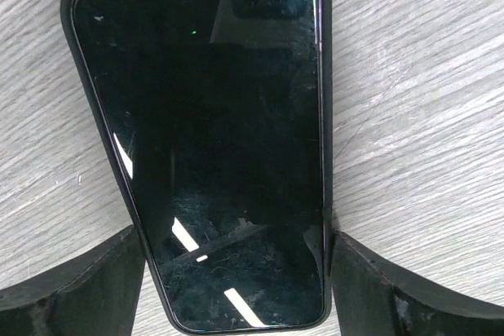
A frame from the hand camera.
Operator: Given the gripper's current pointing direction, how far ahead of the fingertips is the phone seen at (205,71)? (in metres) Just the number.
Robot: 0.013
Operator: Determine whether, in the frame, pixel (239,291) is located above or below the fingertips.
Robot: Below
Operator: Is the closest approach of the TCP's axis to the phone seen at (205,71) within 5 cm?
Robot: No
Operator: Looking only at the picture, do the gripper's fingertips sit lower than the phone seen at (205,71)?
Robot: Yes
